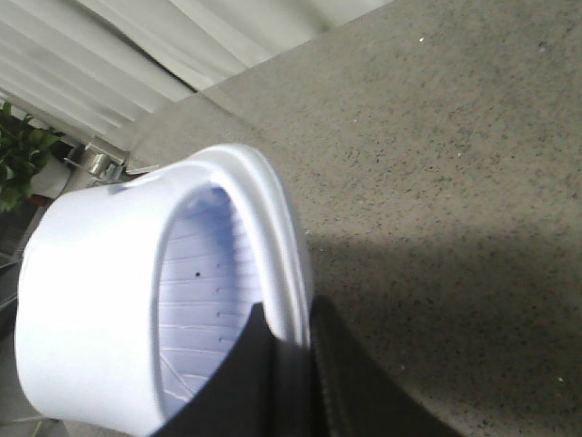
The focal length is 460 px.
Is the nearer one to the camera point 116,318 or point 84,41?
point 116,318

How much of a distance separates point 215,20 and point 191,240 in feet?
2.209

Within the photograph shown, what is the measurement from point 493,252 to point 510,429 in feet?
0.335

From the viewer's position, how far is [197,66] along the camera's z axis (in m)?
0.873

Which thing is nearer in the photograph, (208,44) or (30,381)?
(30,381)

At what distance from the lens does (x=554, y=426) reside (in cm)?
22.6

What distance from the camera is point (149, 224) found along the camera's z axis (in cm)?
13.6

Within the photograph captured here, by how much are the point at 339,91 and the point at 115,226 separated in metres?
0.425

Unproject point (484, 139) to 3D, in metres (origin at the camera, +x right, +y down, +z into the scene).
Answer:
(0.142, -0.058, 0.338)

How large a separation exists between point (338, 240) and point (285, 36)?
451 mm

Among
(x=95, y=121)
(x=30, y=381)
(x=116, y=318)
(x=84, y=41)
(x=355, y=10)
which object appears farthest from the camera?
(x=95, y=121)

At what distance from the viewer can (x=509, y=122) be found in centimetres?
32.9

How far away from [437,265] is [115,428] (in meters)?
0.232

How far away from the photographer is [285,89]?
2.088 ft

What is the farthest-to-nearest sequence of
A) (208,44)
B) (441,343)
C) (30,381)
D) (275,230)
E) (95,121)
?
(95,121)
(208,44)
(441,343)
(30,381)
(275,230)

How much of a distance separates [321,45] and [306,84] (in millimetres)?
67

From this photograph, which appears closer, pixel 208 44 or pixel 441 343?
pixel 441 343

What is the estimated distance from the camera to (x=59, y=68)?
1.142 metres

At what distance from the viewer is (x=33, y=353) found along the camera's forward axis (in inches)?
6.09

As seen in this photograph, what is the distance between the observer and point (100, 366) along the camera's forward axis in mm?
137

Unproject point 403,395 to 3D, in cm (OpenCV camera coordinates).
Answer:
(1.8, 2.8, 7.4)

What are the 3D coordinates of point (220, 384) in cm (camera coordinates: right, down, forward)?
(-1.2, 2.8, 7.8)

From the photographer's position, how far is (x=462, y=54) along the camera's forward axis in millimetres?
401
